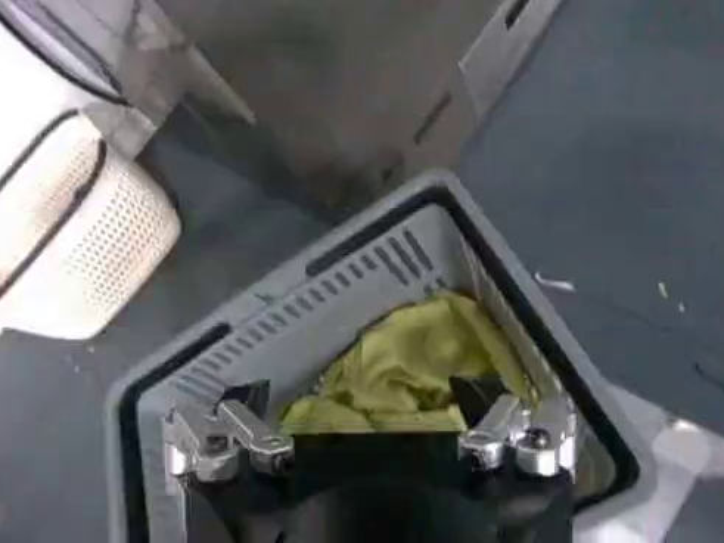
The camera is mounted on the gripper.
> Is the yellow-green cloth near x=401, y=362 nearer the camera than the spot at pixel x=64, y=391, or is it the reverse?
The yellow-green cloth near x=401, y=362
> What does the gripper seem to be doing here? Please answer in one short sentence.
It seems to be picking up or placing fabric in a basket.
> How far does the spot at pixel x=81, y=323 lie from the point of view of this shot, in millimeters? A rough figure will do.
~681 mm
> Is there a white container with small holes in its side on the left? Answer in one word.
Yes
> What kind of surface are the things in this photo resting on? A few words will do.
A dark grey floor
